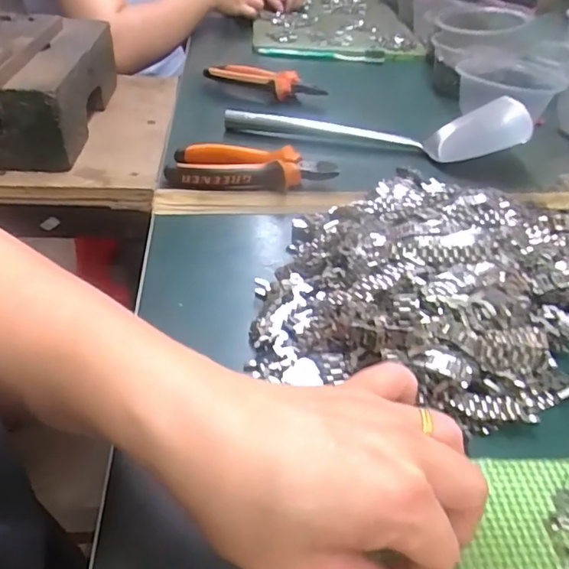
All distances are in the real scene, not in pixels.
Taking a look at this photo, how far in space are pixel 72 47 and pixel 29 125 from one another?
0.445 ft

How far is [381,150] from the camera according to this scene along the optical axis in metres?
0.570

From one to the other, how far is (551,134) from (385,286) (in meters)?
0.424

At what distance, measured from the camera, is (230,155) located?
0.493 metres

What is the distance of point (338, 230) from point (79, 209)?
0.254m

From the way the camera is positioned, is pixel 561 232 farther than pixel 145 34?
No

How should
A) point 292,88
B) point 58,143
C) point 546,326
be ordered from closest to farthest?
1. point 546,326
2. point 58,143
3. point 292,88

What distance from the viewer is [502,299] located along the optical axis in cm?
34.0

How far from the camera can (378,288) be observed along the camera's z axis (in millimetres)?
329

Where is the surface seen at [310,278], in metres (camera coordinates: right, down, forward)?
(0.018, -0.004, 0.372)

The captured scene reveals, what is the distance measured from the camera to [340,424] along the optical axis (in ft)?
0.618

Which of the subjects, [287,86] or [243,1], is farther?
[243,1]

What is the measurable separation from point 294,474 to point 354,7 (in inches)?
42.65

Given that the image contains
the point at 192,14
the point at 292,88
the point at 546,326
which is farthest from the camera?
the point at 192,14

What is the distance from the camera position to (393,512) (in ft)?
0.560

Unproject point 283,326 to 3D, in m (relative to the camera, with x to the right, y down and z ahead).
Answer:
(-0.001, 0.027, 0.335)

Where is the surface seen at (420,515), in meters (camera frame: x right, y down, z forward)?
(0.044, 0.076, 0.175)

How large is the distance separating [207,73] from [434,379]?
0.546 m

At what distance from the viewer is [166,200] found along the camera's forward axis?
1.519 feet

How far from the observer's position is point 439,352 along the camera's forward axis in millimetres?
293

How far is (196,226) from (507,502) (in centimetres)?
29.9

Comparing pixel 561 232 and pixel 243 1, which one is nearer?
pixel 561 232

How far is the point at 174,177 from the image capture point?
475mm
